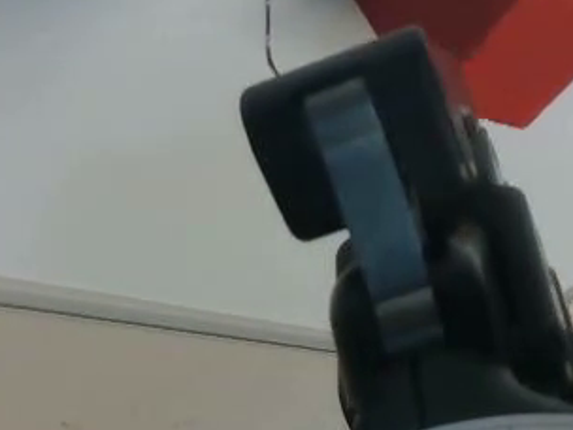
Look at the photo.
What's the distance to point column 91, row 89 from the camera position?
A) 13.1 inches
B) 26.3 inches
A
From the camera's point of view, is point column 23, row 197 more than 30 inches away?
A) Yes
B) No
B
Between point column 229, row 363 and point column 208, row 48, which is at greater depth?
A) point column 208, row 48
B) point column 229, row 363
B
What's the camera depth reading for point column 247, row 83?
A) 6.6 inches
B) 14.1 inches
B
